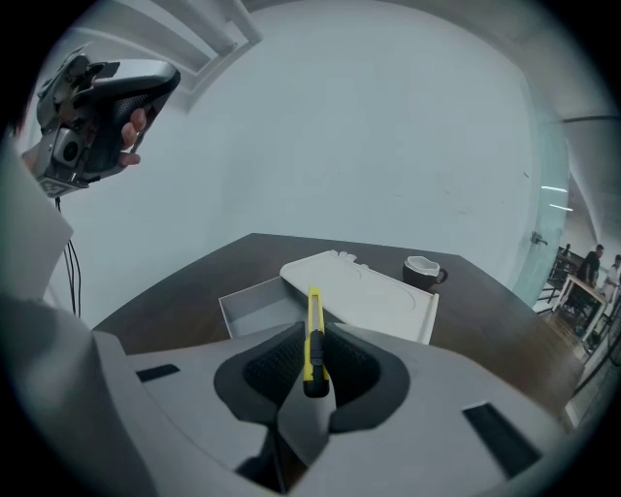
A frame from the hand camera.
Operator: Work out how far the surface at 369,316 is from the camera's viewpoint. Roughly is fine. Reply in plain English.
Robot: The range from the camera to the surface at 369,316 is 7 inches.
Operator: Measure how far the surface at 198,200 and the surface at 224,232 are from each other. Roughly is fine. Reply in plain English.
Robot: The 3D distance between the surface at 198,200 and the surface at 224,232 comes to 10 inches.
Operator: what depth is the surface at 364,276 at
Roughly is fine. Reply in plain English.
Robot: Along the camera's viewing axis, the surface at 364,276 is 11 inches out.
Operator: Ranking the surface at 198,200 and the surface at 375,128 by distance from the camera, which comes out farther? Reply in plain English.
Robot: Looking at the surface at 198,200 and the surface at 375,128, the one further back is the surface at 198,200.
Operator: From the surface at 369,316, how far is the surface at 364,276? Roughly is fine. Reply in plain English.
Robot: Between the surface at 369,316 and the surface at 364,276, the distance is 4 inches.
